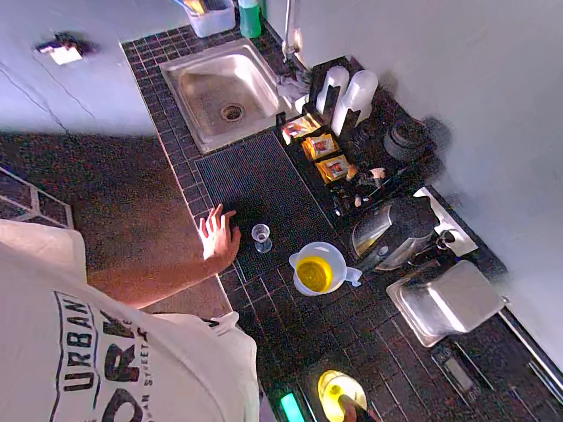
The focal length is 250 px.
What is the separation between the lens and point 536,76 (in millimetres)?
496

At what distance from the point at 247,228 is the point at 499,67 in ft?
2.229

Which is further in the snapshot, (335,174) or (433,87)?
(335,174)

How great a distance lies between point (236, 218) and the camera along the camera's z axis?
71.5cm

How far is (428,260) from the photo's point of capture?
2.042ft

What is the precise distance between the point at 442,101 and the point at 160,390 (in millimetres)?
733

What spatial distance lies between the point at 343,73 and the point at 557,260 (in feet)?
2.243

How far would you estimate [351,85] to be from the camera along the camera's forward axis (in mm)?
630

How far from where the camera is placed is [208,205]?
77.3 centimetres

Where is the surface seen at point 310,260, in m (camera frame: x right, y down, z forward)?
(0.073, 0.126, 0.640)

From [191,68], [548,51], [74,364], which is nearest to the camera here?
[74,364]

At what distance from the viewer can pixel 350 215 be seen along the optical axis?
26.59 inches

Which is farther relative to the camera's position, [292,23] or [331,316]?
[292,23]

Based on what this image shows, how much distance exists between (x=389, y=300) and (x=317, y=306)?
19.4 cm

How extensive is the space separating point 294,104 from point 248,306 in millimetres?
746

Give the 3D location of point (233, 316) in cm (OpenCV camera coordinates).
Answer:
(-11.0, 24.0, 56.6)

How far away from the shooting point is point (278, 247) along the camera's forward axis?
69.7cm

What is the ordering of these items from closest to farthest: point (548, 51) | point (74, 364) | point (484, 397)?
1. point (74, 364)
2. point (548, 51)
3. point (484, 397)

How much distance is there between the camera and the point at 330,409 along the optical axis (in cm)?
47.7

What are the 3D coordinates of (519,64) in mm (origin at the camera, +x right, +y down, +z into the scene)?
(481, -296, 504)

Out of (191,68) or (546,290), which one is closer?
(546,290)

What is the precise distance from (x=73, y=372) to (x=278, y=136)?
73.5 centimetres

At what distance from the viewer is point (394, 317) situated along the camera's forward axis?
0.648 metres
